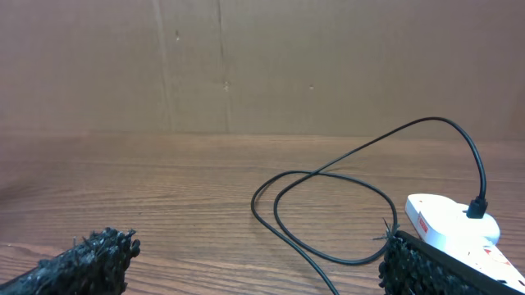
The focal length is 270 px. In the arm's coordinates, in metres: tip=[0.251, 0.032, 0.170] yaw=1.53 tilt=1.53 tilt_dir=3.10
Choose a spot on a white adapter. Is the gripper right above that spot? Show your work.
White adapter: at (463, 236)
Going straight down, the gripper lands: below the image
Offset right in the image ≈ 0.201 m
Offset up in the image ≈ 0.129 m
Image right, in the arm's axes = (cos(yaw), sin(yaw)) = (cos(1.53), sin(1.53)) = (0.041, 0.999)
Image up, in the arm's axes = (-sin(yaw), cos(yaw)) = (-0.999, 0.041)
Move = offset right × image right + offset up × image up = 0.201 × (0.041, 0.999) + 0.129 × (-0.999, 0.041) = (-0.121, 0.206) m
Target = tip + move = (0.251, 0.032) + (-0.121, 0.206) = (0.130, 0.238) m
Distance to move = √((-0.121)² + 0.206²) = 0.239 m
Lined up (within 0.02 m)? 0.239 ≥ 0.02, so no
